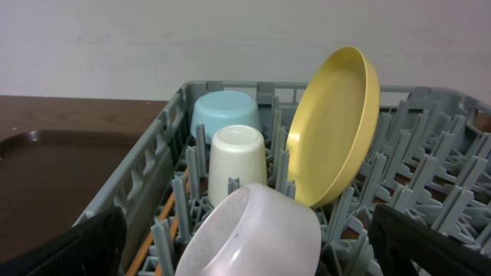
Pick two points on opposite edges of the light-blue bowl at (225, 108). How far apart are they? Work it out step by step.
Actual size ≈ 10.2 cm
Edge pixels: (191, 122), (257, 106)
Size in the image = √((257 − 191)² + (122 − 106)²) = 68 px
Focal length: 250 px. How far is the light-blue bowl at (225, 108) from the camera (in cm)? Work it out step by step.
Distance from the camera = focal length × actual size ÷ size in the image = 250 × 10.2 ÷ 68 = 37.5 cm
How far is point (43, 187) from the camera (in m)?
0.35
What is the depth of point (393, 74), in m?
0.56
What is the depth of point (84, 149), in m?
0.44
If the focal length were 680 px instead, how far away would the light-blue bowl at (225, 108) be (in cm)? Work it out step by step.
Distance from the camera = focal length × actual size ÷ size in the image = 680 × 10.2 ÷ 68 = 102.0 cm
